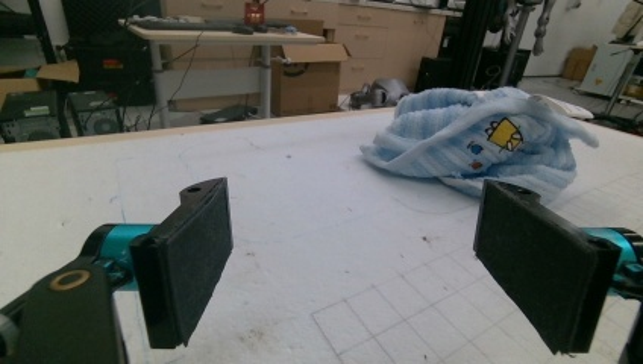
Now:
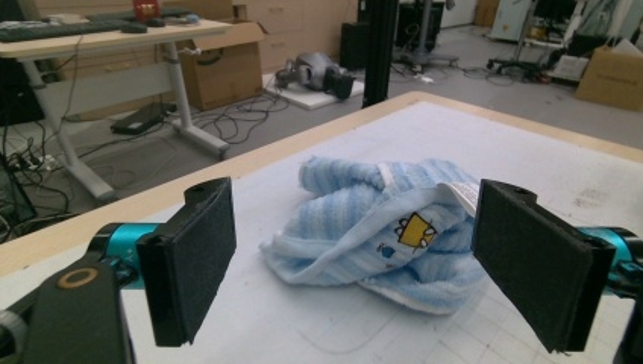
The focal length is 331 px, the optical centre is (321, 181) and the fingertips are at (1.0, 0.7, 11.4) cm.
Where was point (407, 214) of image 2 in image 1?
[499, 115]
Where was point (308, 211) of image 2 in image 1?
[409, 117]
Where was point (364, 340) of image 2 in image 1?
[447, 211]
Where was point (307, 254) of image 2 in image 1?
[403, 146]
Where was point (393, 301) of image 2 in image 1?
[473, 194]
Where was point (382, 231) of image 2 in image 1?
[474, 130]
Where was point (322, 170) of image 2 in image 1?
[419, 96]
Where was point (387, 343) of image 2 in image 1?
[468, 216]
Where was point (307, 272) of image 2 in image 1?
[401, 158]
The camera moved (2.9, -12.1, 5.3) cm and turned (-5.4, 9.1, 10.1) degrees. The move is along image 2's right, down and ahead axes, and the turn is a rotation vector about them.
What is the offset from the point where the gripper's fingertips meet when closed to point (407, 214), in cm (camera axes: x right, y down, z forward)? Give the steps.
Match in image 1: (499, 115)
Lens distortion: small
Corrected for the turn = (499, 115) rotated by (5.4, -9.1, -10.1) degrees = (424, 63)
Disparity in y = 63 - 214 = -151 px
Pixels from centre = 63 - 181 = -118 px
Depth = (focal length * move down - pixels from centre * move ahead) / disparity = (331 * (-12.1) - (-118) * 5.3) / (-151) = (-4005.1 - (-625.4)) / (-151) = -3379.7 / (-151) = 22.4 cm
Right of the camera = (x - centre x) * depth / focal length = (407 - 321) * 22.4 / 331 = 5.8 cm
Down from the camera = (y - centre y) * depth / focal length = (214 - 181) * 22.4 / 331 = 2.2 cm
Offset = (right, down, depth) - fingertips = (5.8, 2.2, 22.4) - (1.0, 0.7, 11.4) = (4.8, 1.5, 11.0) cm
Would the fingertips close on that exact spot? no
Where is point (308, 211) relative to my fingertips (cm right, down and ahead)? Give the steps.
Match in image 1: (409, 117)
Lens distortion: small
Corrected for the turn = (409, 117) rotated by (5.4, -9.1, -10.1) degrees = (341, 76)
Disparity in y = 76 - 211 = -135 px
Pixels from centre = 76 - 181 = -105 px
Depth = (focal length * move down - pixels from centre * move ahead) / disparity = (331 * (-12.1) - (-105) * 5.3) / (-135) = (-4005.1 - (-556.5)) / (-135) = -3448.6 / (-135) = 25.5 cm
Right of the camera = (x - centre x) * depth / focal length = (308 - 321) * 25.5 / 331 = -1.0 cm
Down from the camera = (y - centre y) * depth / focal length = (211 - 181) * 25.5 / 331 = 2.3 cm
Offset = (right, down, depth) - fingertips = (-1.0, 2.3, 25.5) - (1.0, 0.7, 11.4) = (-2.0, 1.6, 14.1) cm
Would the fingertips close on that exact spot? no
